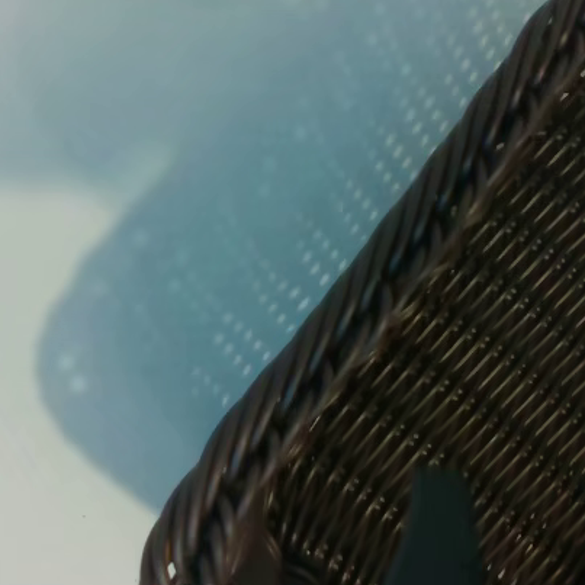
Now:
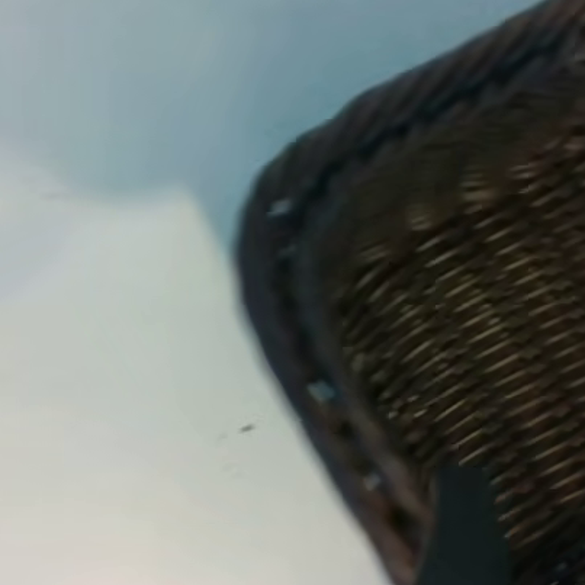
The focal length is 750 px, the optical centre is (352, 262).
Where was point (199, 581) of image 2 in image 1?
out of view
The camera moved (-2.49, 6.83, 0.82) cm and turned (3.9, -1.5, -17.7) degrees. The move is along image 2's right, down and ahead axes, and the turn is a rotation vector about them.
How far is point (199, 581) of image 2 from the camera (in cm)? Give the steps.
Same point in image 1: out of view, so can't triangulate
Depth by eye ≈ 26.2 cm
